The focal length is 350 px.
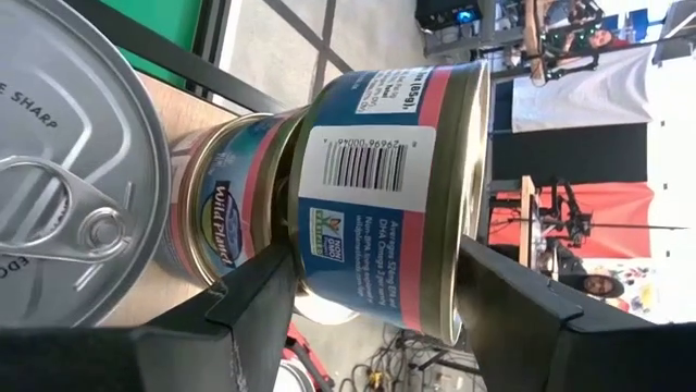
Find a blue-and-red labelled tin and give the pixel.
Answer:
(381, 185)

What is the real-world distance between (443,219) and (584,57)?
3.826m

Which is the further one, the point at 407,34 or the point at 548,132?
the point at 548,132

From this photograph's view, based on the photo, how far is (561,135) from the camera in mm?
4380

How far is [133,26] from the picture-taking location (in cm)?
11.9

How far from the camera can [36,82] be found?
7.5 cm

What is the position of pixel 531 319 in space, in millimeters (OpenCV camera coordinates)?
(35, 24, 67)

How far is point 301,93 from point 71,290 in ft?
5.567

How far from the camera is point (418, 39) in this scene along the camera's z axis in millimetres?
2873

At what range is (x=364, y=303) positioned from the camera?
0.096m

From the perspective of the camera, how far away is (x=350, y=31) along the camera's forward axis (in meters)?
2.060

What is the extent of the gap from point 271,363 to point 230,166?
2.61 inches

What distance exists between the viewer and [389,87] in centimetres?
9.3

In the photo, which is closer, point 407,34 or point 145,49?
point 145,49

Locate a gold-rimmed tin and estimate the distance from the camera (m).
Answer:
[230, 219], 0.114 m

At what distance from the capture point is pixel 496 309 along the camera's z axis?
0.078m

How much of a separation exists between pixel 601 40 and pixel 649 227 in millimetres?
1888

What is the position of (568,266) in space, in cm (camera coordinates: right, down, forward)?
(179.4, 58.5, 283.1)

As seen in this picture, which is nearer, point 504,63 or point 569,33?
point 569,33
